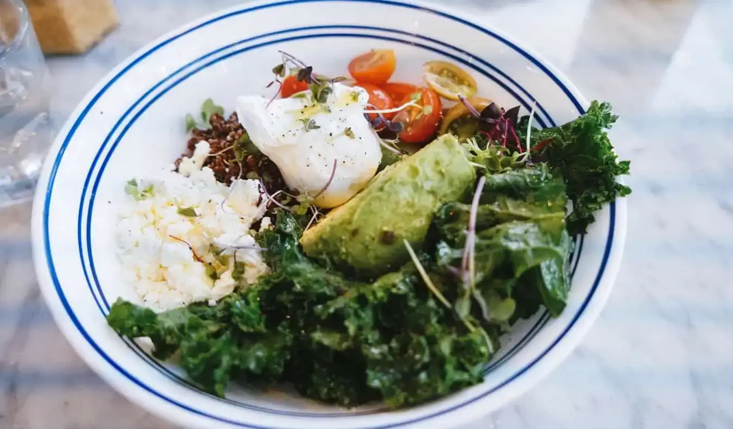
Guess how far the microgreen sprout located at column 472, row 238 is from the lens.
roughly 0.302 metres
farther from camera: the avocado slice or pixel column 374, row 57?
pixel column 374, row 57
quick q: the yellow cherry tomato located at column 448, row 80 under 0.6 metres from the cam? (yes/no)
yes
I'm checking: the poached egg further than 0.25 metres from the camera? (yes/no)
yes
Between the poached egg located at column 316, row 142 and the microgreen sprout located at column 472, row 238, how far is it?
roughly 0.098 metres
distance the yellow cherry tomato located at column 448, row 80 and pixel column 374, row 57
roughly 0.038 metres
